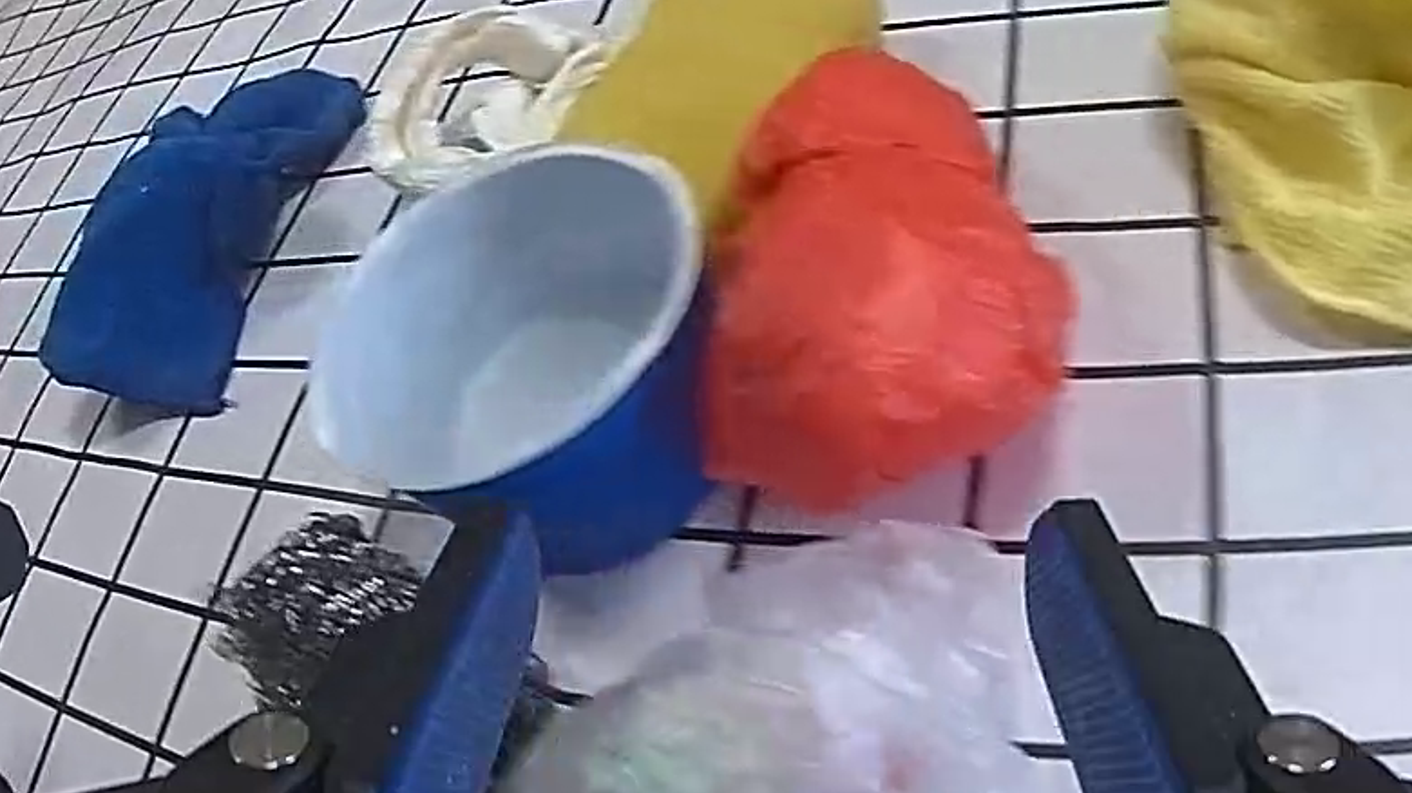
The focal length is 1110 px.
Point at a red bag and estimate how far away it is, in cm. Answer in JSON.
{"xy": [884, 305], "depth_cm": 17.9}
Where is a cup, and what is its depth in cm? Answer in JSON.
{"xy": [522, 359], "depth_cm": 25.8}
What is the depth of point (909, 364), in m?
0.174
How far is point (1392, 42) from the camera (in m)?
0.200
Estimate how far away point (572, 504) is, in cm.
19.1
